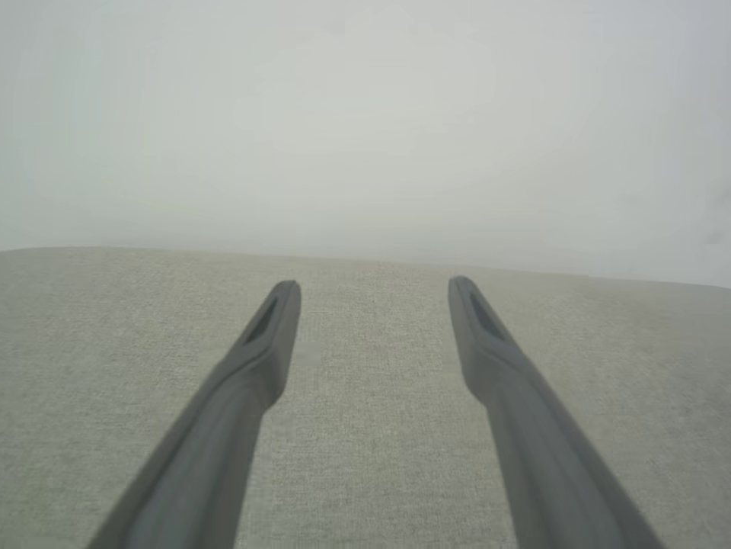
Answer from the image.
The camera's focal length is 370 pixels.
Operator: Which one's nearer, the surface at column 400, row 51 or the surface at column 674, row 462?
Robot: the surface at column 674, row 462
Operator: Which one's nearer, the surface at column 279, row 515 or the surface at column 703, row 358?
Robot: the surface at column 279, row 515
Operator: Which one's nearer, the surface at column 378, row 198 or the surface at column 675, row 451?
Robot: the surface at column 675, row 451
